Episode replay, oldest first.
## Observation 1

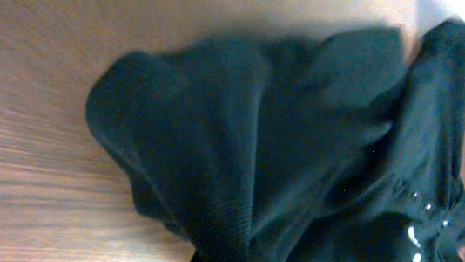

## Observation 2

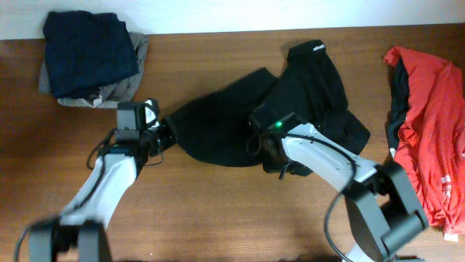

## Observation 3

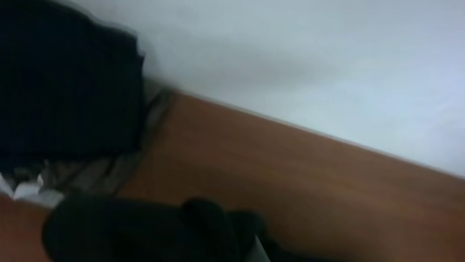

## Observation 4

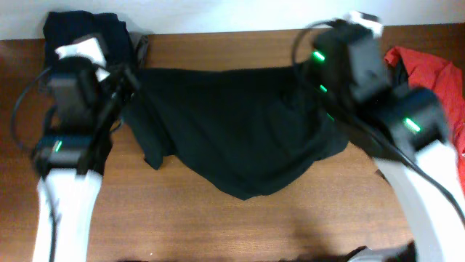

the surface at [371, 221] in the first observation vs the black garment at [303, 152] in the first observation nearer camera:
the black garment at [303, 152] in the first observation
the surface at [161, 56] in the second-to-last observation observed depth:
50.4 cm
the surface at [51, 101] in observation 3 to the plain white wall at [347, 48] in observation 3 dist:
44.6 cm
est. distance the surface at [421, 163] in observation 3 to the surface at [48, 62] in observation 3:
79.4 cm
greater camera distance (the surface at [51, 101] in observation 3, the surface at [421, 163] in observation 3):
the surface at [421, 163] in observation 3
